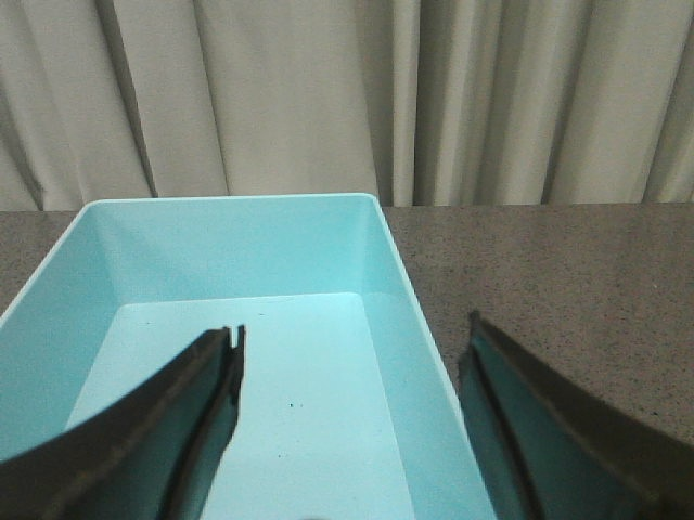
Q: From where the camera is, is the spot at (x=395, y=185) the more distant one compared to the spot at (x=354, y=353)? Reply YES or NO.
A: YES
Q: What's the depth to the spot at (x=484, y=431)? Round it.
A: 4 in
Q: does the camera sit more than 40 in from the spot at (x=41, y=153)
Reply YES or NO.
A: NO
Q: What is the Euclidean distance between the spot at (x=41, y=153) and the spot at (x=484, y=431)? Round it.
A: 26 in
